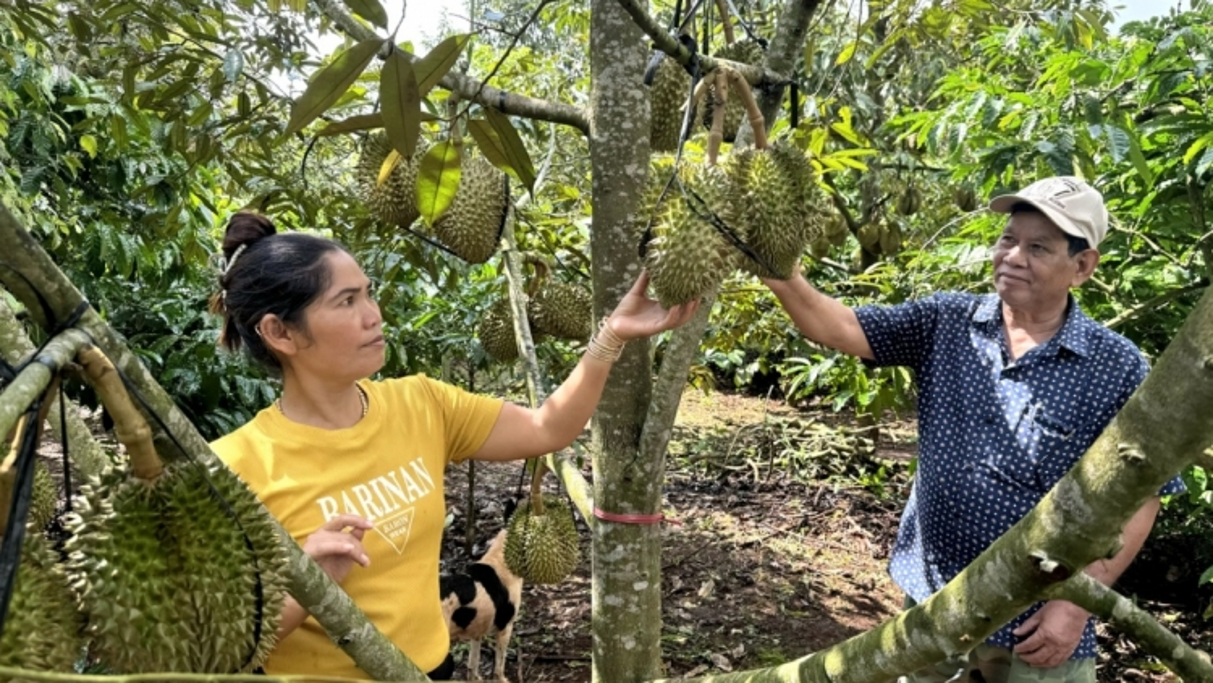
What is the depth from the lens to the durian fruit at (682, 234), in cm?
126.7
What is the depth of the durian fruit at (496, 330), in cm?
261.7
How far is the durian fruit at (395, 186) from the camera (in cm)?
191.9
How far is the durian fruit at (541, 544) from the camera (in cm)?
255.3
